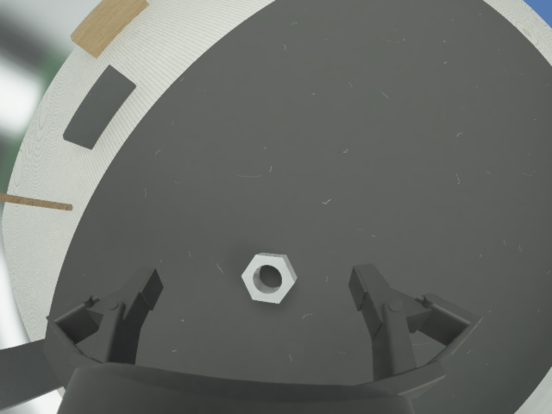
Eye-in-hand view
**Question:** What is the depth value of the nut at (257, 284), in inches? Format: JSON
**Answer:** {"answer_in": 5.9}

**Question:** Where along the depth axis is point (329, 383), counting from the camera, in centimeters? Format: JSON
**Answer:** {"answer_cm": 14.0}

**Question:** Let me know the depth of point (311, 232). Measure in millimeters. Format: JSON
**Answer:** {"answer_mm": 158}

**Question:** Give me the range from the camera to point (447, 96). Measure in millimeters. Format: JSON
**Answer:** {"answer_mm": 144}

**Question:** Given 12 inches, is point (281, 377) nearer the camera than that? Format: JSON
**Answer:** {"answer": true}

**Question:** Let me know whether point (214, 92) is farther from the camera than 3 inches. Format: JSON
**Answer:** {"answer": true}

